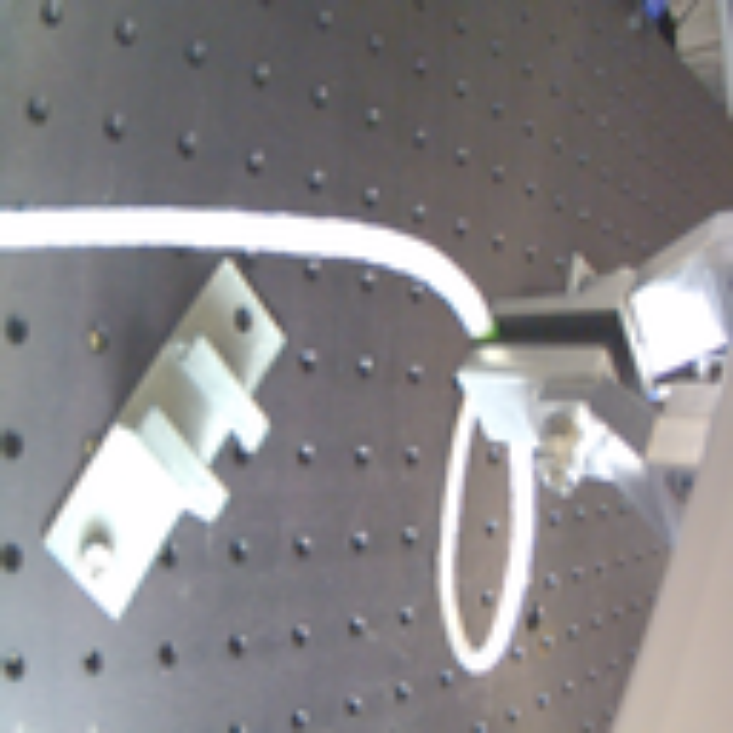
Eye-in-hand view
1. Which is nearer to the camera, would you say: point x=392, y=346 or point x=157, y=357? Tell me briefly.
The nearer one is point x=157, y=357.
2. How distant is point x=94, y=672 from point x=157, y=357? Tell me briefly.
I'd say 7.7cm.
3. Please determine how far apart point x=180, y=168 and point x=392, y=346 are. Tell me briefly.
It's about 9.7cm.
